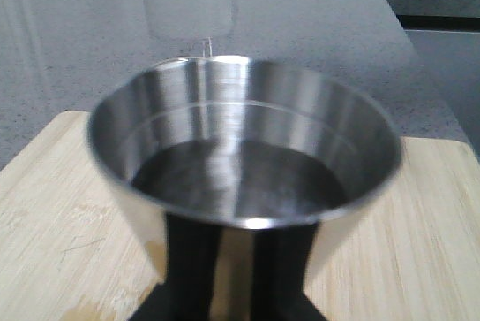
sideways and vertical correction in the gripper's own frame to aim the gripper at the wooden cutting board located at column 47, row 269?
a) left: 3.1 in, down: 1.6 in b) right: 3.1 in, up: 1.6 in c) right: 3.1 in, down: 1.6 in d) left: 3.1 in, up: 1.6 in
a
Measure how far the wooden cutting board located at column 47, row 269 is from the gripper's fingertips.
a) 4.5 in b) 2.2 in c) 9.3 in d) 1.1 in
a
